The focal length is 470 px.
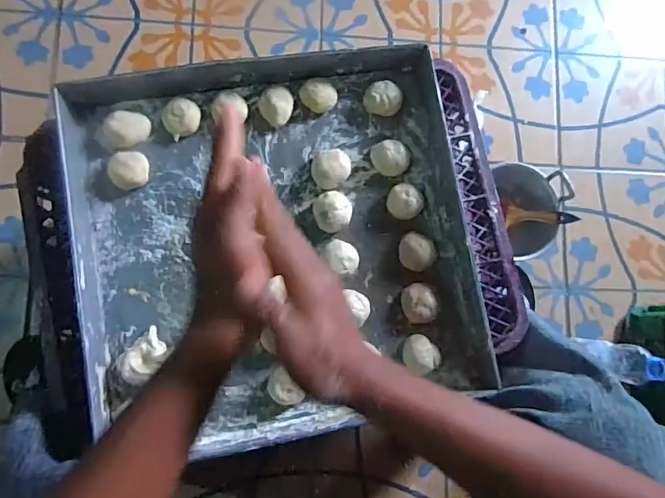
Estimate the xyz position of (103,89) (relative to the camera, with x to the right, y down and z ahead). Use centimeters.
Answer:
(-28.0, -19.5, 57.4)

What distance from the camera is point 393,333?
59.4cm

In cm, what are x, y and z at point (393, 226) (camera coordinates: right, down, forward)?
(7.9, -2.9, 60.5)

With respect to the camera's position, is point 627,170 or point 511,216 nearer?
point 511,216

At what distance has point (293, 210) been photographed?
1.995 feet

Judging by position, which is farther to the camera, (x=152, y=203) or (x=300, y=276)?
(x=152, y=203)

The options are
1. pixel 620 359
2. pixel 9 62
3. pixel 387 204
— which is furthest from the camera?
pixel 9 62

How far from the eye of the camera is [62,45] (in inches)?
34.49

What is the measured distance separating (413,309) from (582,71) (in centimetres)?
72.9

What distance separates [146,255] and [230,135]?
18.5cm

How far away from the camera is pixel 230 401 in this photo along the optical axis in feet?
1.863

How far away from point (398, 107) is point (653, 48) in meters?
0.918

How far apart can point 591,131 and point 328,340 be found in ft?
2.961

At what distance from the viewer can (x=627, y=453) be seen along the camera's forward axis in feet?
1.149

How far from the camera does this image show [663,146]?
3.150 ft

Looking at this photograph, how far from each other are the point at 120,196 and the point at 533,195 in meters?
0.674

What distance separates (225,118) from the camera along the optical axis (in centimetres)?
60.2

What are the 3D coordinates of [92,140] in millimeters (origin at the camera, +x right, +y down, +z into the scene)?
(-295, -134, 582)

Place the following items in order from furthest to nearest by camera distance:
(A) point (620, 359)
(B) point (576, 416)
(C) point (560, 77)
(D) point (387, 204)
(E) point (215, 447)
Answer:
(C) point (560, 77)
(A) point (620, 359)
(D) point (387, 204)
(E) point (215, 447)
(B) point (576, 416)

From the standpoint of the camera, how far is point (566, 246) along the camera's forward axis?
920mm

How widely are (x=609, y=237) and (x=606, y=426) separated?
67.7cm

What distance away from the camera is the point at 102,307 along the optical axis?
56.4 cm

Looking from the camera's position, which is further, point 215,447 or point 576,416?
point 215,447
